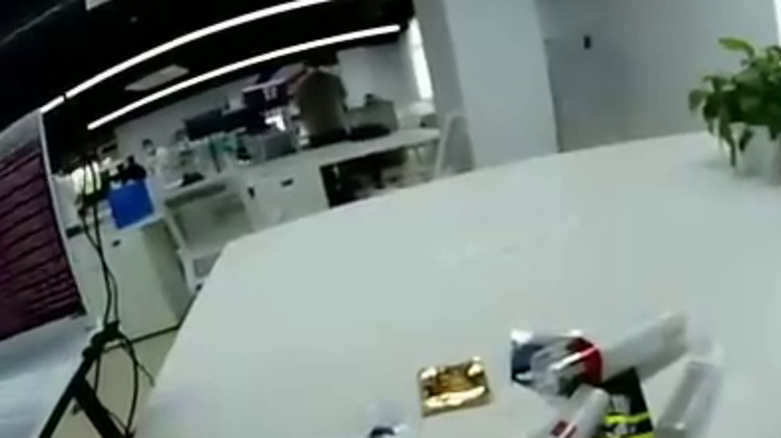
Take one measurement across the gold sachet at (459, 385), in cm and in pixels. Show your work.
Actual span ≈ 6.6 cm
Endpoints: (419, 394), (487, 379)
Span in pixels = sqrt((487 - 419)^2 + (394 - 379)^2) = 70 px
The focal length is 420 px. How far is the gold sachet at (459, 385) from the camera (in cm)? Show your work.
Depth = focal length * actual span / span in pixels = 420 * 6.6 / 70 = 39.6 cm
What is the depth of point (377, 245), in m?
0.792
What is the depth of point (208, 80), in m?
4.524
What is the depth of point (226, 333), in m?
0.579
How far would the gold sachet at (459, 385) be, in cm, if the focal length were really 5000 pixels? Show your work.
Depth = focal length * actual span / span in pixels = 5000 * 6.6 / 70 = 471.4 cm
